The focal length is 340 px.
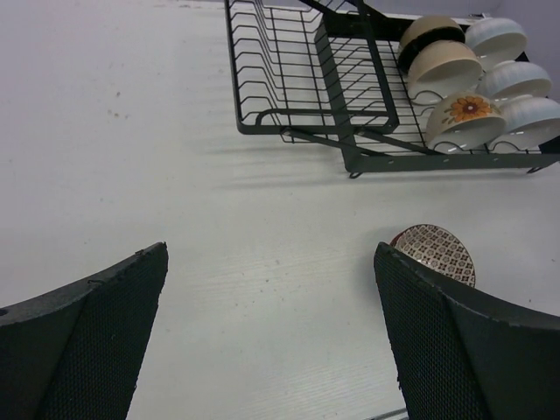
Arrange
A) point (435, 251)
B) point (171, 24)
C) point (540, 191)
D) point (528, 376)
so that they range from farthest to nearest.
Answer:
point (540, 191)
point (171, 24)
point (435, 251)
point (528, 376)

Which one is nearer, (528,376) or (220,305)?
(528,376)

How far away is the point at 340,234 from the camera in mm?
503

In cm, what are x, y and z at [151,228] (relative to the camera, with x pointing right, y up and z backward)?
(-17.6, -2.1, -44.7)

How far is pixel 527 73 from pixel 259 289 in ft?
1.77

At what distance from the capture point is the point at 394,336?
0.402 feet

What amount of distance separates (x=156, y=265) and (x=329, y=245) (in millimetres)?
375

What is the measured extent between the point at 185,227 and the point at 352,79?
0.40 m

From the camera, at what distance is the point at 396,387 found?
0.44m

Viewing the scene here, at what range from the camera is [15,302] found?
0.38m

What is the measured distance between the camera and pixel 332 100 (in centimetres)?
54.9

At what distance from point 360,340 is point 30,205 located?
0.46 m

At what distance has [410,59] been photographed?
59.0cm

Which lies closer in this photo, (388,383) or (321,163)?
(388,383)

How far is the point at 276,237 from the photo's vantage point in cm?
48.0

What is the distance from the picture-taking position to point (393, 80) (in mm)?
626

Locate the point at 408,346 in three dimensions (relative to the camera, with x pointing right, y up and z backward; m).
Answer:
(0.040, -0.044, -0.111)

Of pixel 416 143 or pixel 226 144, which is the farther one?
pixel 416 143

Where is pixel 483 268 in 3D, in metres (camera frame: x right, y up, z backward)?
(0.312, -0.088, -0.534)

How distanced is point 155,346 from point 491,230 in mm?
539

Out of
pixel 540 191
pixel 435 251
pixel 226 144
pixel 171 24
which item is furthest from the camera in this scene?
pixel 540 191

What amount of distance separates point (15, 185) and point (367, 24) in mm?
529

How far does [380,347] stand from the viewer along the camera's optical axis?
0.45m
